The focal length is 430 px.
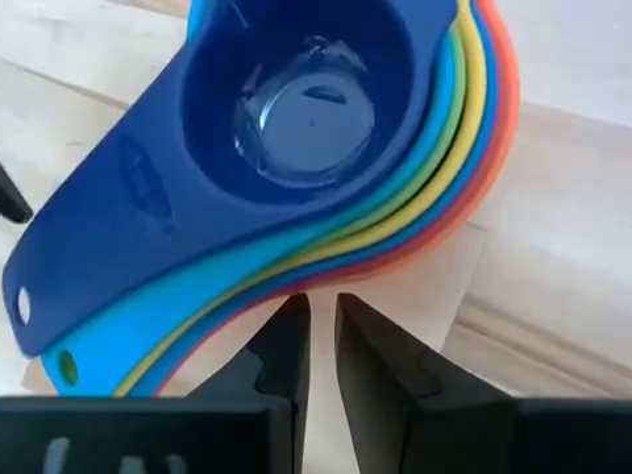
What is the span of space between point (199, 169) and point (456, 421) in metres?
0.064

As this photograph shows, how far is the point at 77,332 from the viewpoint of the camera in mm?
97

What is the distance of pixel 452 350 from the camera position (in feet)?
0.472

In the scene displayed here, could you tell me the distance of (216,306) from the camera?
0.304 ft

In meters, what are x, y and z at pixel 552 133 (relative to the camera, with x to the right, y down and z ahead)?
(0.076, -0.034, 0.145)

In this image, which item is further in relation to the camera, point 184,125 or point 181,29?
point 181,29

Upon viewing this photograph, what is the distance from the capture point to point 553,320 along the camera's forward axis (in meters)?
0.139

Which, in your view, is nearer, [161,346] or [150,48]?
[161,346]

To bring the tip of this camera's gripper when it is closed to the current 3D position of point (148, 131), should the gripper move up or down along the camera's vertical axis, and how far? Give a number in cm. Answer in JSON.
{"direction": "up", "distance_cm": 4.2}

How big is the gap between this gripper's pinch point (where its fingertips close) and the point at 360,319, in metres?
0.022

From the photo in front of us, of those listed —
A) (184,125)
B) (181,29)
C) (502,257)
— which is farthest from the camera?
(181,29)

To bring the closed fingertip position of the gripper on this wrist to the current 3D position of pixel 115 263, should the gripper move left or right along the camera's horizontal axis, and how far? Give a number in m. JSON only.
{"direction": "left", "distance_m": 0.045}

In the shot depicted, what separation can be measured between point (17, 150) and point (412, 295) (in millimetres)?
194

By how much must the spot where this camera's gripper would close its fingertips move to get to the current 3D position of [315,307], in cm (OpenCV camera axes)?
(-0.2, 0.6, 4.4)

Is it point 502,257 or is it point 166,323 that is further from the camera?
point 502,257

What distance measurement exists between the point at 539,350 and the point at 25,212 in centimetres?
15.9

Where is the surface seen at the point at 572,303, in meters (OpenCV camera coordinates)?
(0.079, 0.021, 0.138)

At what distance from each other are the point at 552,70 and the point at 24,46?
237 mm

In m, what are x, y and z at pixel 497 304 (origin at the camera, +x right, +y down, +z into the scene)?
(0.058, 0.022, 0.143)

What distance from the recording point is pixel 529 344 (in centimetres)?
14.0

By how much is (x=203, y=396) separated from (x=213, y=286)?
0.033 m

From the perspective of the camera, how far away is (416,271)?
14.8cm

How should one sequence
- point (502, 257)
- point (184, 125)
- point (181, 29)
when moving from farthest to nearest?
point (181, 29)
point (502, 257)
point (184, 125)

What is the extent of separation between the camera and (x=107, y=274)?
91 millimetres

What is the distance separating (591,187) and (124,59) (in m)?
0.192

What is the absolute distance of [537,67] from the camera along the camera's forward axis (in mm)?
149

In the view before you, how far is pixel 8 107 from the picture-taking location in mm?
201
